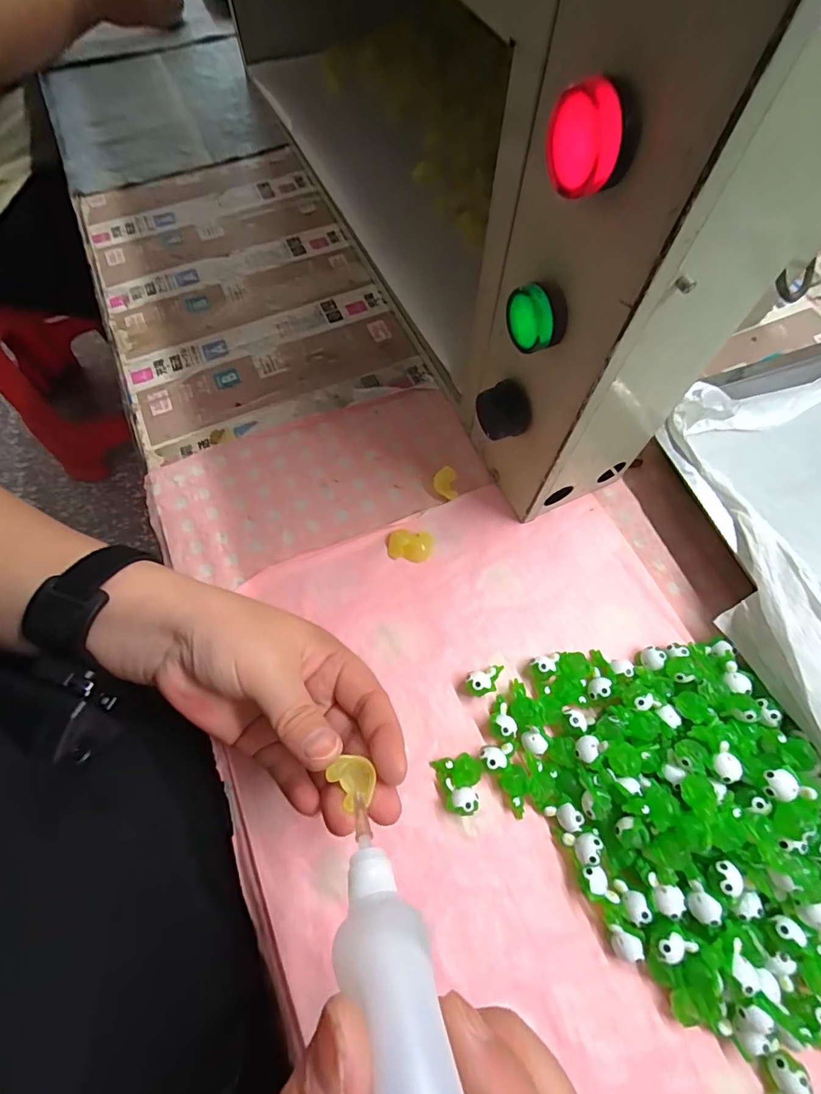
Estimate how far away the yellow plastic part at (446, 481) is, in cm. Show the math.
Edge pixels: (445, 465), (446, 501)
Actual size ≈ 2.6 cm
Size in the image = √((446 − 445)² + (501 − 465)²) = 36 px
Focal length ≈ 470 px
Distance from the camera = focal length × actual size / size in the image = 470 × 2.6 / 36 = 33.9 cm
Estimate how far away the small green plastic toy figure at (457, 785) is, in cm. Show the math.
Edge pixels: (463, 753), (463, 817)
Actual size ≈ 3.6 cm
Size in the image = 817 − 753 = 64 px
Distance from the camera = focal length × actual size / size in the image = 470 × 3.6 / 64 = 26.4 cm
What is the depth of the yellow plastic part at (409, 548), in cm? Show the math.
Edge pixels: (385, 544), (433, 544)
Actual size ≈ 3.3 cm
Size in the image = 433 − 385 = 48 px
Distance from the camera = focal length × actual size / size in the image = 470 × 3.3 / 48 = 32.3 cm
